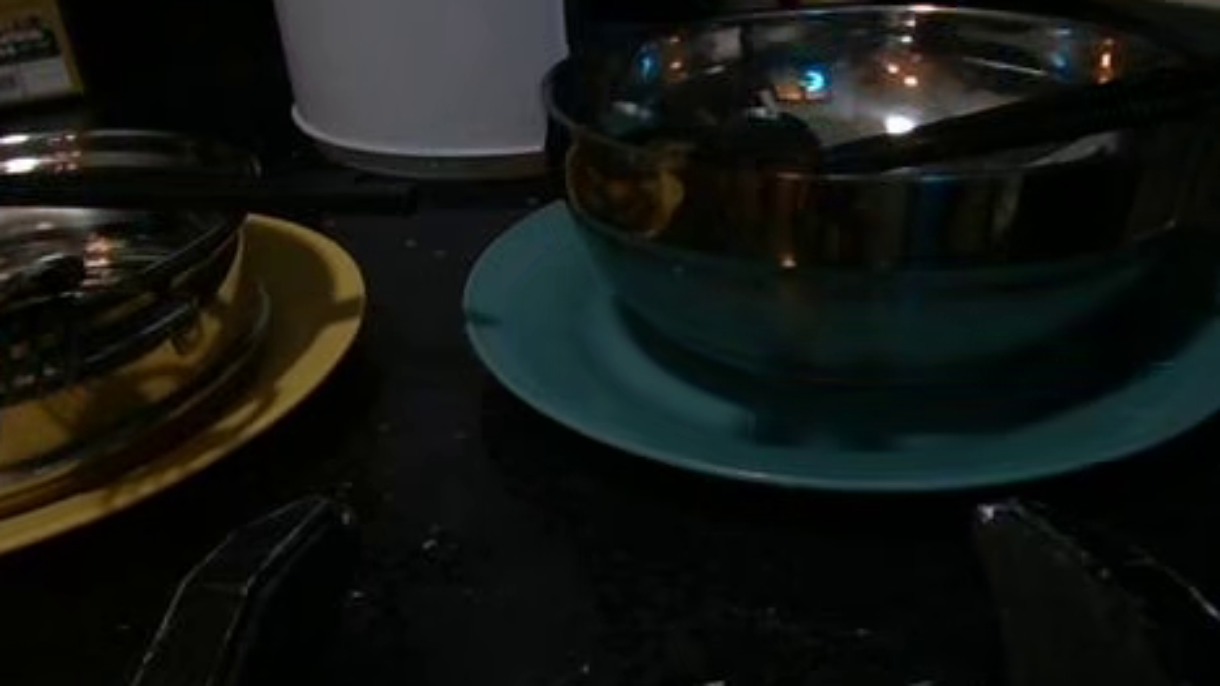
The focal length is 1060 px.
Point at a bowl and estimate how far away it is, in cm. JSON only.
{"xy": [775, 264], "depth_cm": 23.3}
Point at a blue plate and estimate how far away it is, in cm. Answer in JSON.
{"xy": [548, 329], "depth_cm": 30.9}
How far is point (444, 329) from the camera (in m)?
0.329
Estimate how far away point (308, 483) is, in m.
0.259
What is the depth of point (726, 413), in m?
0.274
